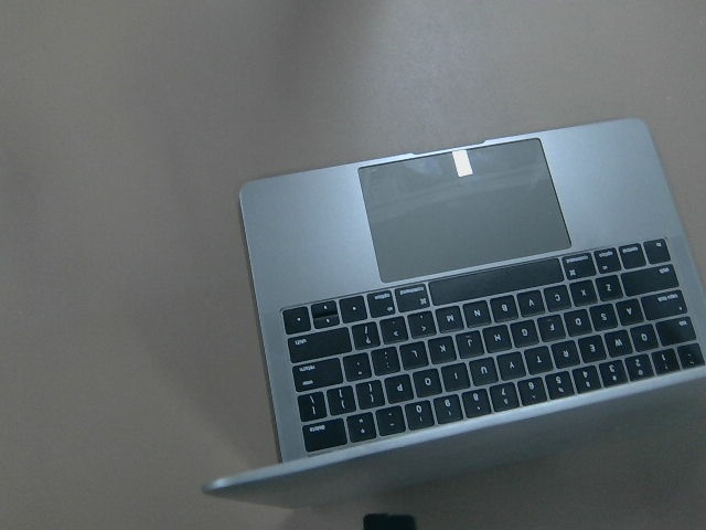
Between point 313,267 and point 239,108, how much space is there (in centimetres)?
13.4

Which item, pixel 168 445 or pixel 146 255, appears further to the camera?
pixel 146 255

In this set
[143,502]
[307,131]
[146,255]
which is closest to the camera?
[143,502]

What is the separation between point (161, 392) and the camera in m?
0.334

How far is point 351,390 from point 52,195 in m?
0.248

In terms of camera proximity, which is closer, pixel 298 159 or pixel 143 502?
pixel 143 502

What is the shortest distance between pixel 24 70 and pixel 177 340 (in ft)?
0.773

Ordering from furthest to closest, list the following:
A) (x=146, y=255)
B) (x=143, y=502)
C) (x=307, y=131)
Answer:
(x=307, y=131) > (x=146, y=255) > (x=143, y=502)

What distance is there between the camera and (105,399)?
0.332 meters

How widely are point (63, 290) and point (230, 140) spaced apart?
0.154 metres

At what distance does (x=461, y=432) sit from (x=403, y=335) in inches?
6.28

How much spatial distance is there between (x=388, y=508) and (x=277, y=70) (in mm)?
318

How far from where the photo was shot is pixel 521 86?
39.3cm

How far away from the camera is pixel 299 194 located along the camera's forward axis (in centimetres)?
35.9

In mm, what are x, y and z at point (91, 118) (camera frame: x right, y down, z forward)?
(-191, -109, 373)

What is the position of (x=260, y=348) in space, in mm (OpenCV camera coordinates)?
(-62, 54, 343)

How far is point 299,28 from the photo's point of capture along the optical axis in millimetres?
396

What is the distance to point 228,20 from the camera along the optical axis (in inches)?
15.53

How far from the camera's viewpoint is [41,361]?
1.100ft

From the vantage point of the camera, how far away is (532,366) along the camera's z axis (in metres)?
0.338

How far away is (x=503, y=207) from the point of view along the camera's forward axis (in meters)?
0.362

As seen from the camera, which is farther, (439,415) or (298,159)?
(298,159)

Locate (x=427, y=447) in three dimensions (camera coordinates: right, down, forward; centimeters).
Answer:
(2.8, 6.7, 19.1)
